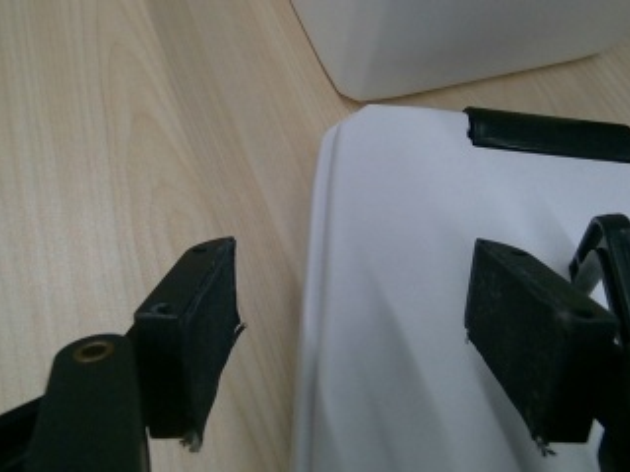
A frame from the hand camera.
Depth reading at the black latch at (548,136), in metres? 0.163 meters
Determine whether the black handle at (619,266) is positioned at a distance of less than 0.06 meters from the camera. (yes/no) no
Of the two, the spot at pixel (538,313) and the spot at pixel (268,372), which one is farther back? the spot at pixel (268,372)
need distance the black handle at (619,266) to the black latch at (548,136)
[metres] 0.095 meters
